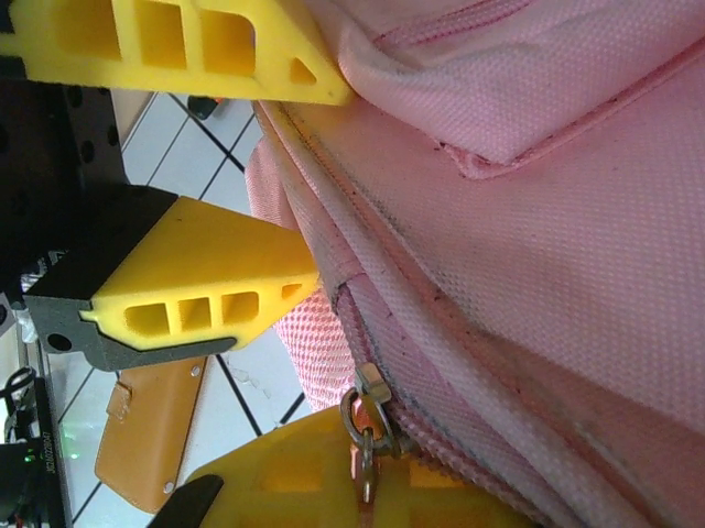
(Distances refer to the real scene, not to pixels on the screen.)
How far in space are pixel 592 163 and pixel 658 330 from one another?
37mm

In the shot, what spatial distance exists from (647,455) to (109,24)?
11.5 centimetres

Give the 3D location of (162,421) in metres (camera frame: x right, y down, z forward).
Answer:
(-0.119, 0.096, 0.272)

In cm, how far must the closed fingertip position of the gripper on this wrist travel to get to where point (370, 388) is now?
1.7

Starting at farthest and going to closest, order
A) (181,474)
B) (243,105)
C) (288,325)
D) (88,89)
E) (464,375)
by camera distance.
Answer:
1. (243,105)
2. (181,474)
3. (288,325)
4. (88,89)
5. (464,375)

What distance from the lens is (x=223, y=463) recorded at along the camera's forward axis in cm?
6.8

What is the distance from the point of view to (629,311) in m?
0.07

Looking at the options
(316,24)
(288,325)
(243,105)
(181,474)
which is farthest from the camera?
(243,105)

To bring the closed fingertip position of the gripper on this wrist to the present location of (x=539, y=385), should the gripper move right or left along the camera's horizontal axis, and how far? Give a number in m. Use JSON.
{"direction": "right", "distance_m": 0.029}

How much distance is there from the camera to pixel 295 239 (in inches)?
5.25

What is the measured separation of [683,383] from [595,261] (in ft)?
0.08

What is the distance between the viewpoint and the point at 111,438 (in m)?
0.30

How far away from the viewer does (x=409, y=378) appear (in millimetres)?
80

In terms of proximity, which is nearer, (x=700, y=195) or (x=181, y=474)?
(x=700, y=195)

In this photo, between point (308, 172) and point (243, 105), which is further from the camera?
point (243, 105)

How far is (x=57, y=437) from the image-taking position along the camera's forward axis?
394mm

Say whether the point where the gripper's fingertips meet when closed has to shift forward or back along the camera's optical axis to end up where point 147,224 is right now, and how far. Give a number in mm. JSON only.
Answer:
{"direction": "forward", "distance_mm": 40}

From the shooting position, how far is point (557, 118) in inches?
3.57

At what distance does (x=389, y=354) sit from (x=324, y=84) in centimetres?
5.8

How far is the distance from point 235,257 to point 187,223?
0.03 m

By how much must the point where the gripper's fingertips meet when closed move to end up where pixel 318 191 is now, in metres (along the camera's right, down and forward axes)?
(-0.010, -0.053, 0.015)

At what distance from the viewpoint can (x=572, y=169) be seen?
3.60 inches

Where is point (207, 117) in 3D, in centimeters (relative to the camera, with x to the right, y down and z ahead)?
(-12.2, -12.8, 36.6)

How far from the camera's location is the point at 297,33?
83 millimetres

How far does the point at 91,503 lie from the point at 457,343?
1.218 ft

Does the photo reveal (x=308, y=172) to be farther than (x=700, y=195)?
Yes

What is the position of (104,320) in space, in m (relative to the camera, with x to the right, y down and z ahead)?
(-0.062, 0.013, 0.107)
